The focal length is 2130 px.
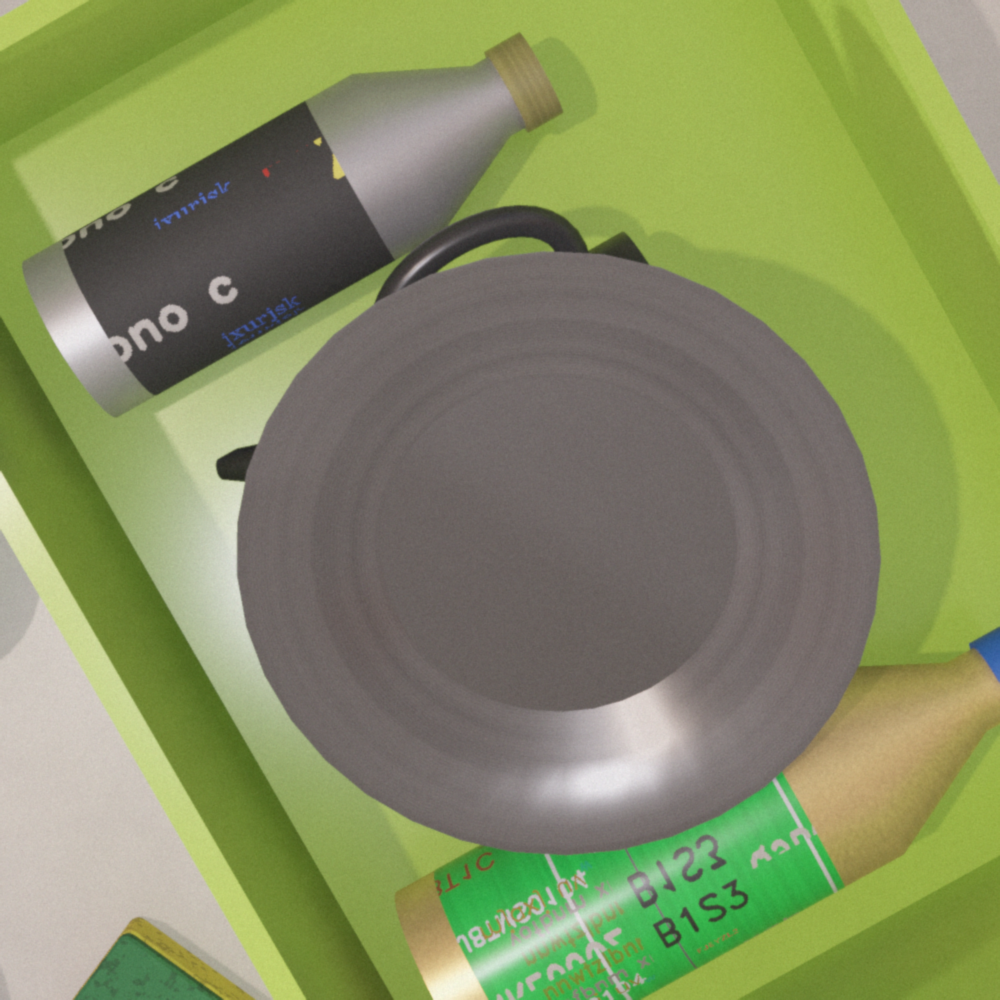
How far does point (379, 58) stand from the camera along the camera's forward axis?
72.4 centimetres

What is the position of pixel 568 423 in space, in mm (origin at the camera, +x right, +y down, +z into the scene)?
(21, -23, 638)

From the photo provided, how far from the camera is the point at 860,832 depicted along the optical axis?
2.212ft

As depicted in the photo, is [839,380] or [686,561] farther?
[839,380]

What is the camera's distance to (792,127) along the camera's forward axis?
0.725 m

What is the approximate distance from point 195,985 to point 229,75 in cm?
31.0

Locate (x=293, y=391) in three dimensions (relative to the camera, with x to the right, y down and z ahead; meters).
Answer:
(-0.060, -0.032, 0.621)

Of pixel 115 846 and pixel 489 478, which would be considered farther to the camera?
pixel 115 846

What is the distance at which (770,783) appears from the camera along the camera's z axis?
673 mm

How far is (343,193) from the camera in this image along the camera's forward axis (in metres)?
0.668

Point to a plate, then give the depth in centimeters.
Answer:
(558, 553), 65.2 centimeters

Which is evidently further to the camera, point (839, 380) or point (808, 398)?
point (839, 380)

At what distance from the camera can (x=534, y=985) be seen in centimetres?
67.5

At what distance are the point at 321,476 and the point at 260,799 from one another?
134mm

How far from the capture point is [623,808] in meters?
0.665

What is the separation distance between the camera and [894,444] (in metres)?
0.733

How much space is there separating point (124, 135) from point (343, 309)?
95 millimetres

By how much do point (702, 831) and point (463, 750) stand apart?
0.263ft
